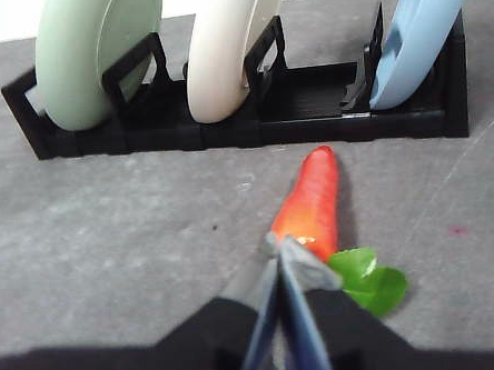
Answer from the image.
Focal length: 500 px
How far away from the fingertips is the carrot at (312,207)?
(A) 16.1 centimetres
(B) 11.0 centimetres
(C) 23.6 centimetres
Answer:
A
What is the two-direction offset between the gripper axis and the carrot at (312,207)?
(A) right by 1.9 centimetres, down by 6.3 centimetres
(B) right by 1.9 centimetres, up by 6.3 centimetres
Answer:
A
